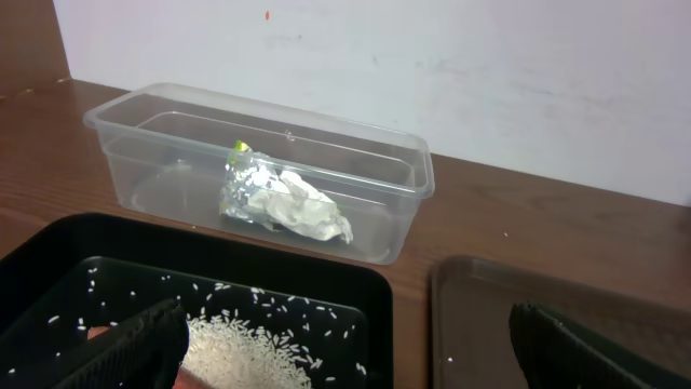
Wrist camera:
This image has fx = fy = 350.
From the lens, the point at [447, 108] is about 586 millimeters away.
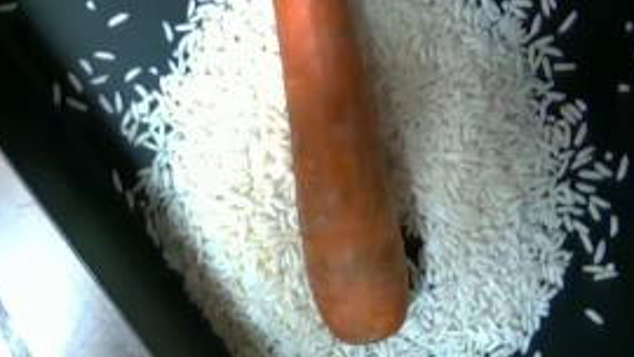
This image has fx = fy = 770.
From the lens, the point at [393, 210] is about 220 millimeters away.
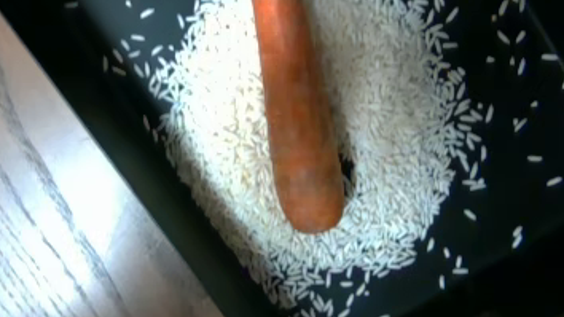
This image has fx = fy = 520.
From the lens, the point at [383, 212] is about 246 millimeters away.
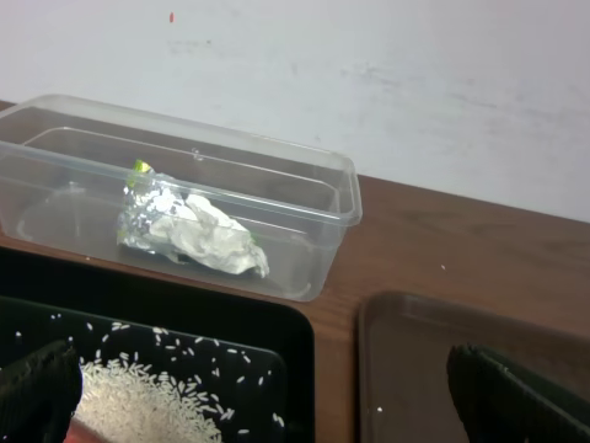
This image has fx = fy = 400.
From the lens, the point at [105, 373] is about 252 millimeters away.
